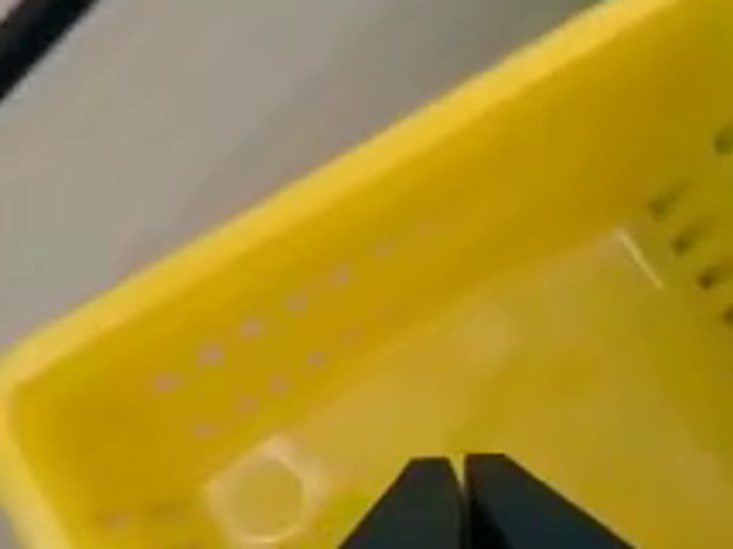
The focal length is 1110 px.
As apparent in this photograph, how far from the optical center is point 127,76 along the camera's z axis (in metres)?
0.213

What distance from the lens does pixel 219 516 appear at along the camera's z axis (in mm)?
185

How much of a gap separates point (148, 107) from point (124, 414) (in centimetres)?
8.0

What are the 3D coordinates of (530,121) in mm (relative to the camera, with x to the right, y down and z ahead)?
(21, -19, 142)

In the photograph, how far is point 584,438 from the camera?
0.188 meters

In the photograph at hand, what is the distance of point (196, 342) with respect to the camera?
14.4 centimetres

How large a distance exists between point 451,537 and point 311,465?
104 millimetres

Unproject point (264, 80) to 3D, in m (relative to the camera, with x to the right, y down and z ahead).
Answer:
(-0.020, -0.037, 0.214)

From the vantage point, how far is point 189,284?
0.129m

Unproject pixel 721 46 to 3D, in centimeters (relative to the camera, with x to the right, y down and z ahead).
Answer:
(4.7, -3.0, 14.8)

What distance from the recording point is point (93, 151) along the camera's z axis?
0.208m

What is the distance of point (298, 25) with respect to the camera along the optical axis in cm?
21.8

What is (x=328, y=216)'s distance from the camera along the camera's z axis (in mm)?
133

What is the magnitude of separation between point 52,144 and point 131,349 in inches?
3.42

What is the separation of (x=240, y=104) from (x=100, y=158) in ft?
0.093

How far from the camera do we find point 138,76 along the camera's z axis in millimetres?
213

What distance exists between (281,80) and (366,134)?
0.79 inches
